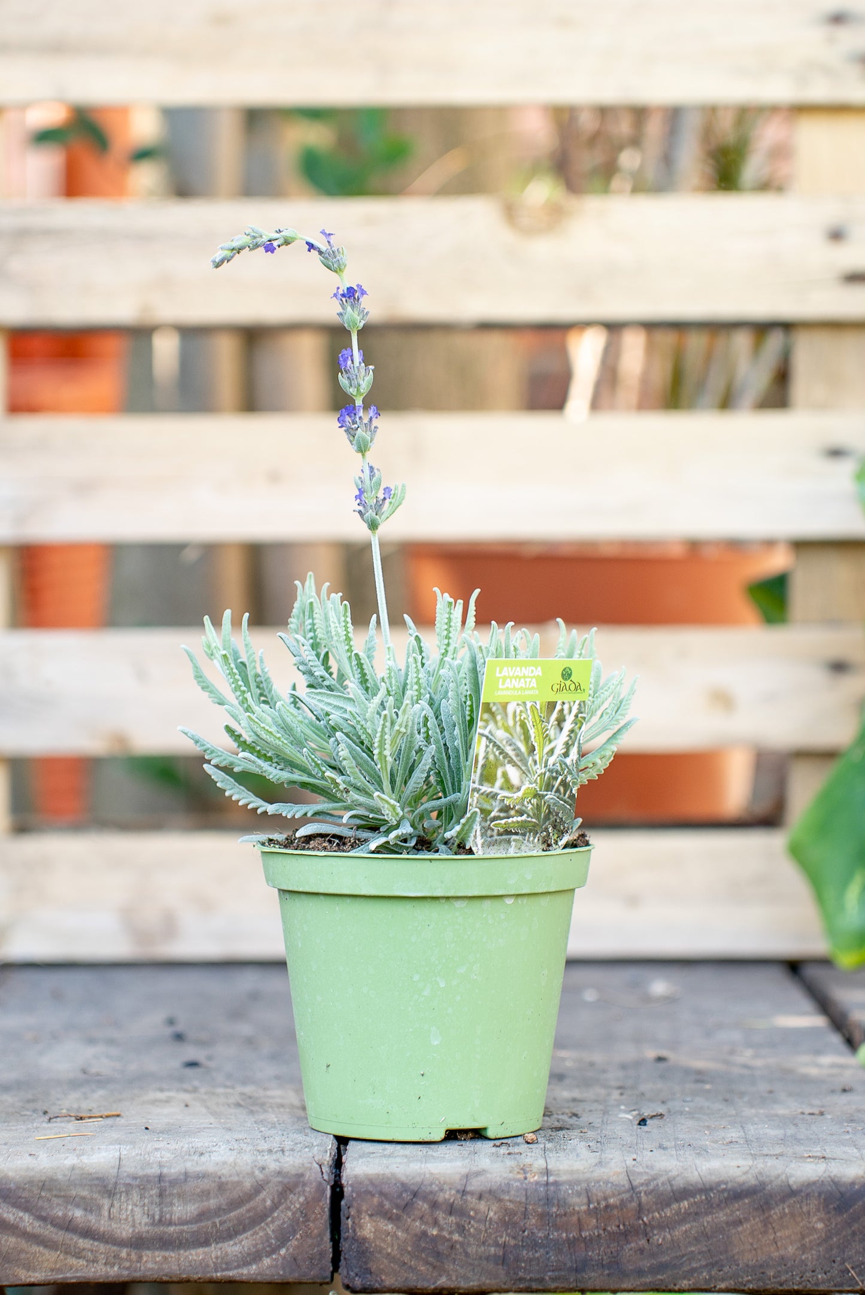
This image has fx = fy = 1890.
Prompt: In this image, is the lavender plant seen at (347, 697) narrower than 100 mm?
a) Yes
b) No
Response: b) No

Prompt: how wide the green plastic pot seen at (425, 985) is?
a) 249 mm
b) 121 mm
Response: b) 121 mm

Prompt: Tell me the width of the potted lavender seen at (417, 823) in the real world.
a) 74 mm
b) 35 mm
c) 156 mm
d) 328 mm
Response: c) 156 mm

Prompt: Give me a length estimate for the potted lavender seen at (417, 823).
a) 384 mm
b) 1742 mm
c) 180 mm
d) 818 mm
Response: a) 384 mm

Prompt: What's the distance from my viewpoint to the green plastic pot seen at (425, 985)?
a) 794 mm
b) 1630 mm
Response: a) 794 mm

